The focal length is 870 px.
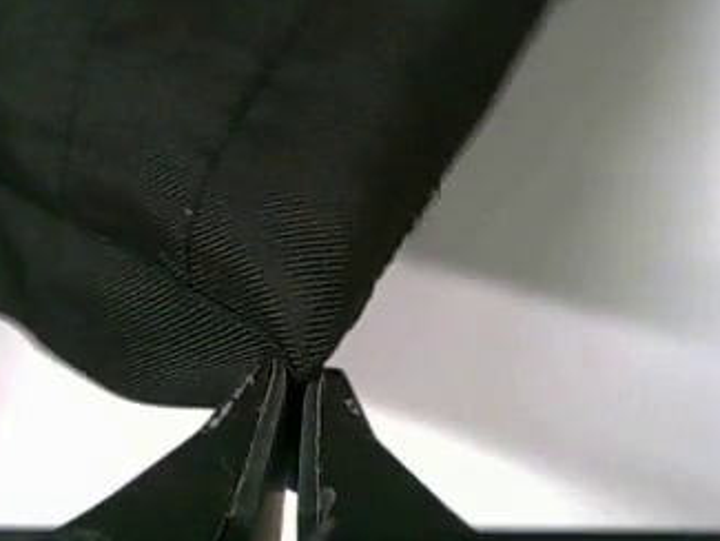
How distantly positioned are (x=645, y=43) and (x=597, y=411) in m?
0.144

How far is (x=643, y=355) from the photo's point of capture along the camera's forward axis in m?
0.339

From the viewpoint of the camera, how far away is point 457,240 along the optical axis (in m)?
0.371

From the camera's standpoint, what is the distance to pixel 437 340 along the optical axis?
37.9 centimetres

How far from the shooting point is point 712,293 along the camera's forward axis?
327 mm

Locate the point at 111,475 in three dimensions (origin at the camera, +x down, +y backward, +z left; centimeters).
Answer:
(11.6, -48.4, 14.1)

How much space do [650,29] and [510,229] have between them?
93mm

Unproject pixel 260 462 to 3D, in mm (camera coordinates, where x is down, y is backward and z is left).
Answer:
(23, -102, 12)

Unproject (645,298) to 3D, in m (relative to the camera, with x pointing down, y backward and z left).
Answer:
(0.011, -0.338, -0.111)

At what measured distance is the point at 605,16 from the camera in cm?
33.7

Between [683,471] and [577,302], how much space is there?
0.076 meters

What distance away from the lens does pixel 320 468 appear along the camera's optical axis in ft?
0.320

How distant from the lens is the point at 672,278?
1.092ft

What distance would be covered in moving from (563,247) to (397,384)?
0.096 m

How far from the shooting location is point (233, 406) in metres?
0.119

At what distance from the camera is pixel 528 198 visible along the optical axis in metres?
0.356

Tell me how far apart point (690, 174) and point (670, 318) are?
55mm

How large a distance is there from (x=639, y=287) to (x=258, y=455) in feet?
0.869
